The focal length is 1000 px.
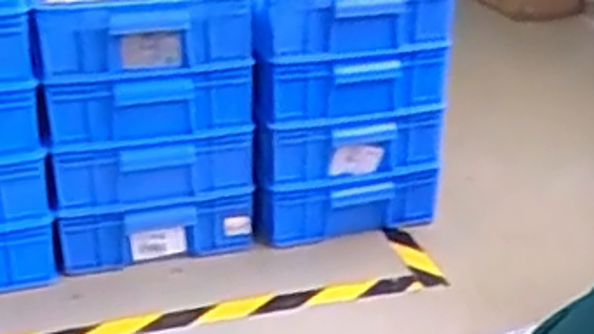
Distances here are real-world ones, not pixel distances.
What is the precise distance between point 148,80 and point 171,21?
0.290 ft

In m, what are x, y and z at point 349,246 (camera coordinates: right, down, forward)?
(0.083, 0.125, 1.578)

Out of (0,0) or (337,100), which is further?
(337,100)

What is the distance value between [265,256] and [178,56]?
1.146ft

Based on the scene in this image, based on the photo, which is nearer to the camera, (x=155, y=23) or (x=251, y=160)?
(x=155, y=23)

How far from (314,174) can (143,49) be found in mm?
324

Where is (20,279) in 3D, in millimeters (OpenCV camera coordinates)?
(-391, 159, 1430)

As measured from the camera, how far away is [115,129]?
1.403 metres

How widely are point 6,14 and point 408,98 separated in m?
0.588

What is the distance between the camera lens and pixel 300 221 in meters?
1.549

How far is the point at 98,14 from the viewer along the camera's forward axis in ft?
4.322

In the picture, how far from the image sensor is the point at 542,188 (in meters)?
2.249

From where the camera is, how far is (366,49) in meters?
1.465

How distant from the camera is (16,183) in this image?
1373 millimetres

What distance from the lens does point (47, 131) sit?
4.494 feet

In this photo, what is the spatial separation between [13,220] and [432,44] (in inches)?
25.69

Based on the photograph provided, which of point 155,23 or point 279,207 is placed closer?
point 155,23

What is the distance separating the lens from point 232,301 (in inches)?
55.88

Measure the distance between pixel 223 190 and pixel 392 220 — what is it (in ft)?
0.939

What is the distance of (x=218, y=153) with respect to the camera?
1.468 meters

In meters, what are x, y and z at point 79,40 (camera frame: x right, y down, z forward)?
(-0.281, -0.163, 1.319)
